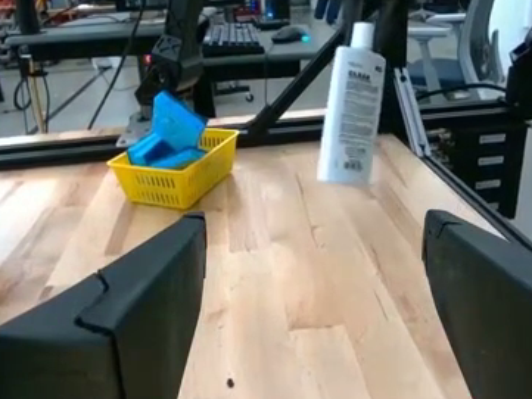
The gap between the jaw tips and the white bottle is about 41.7 cm.
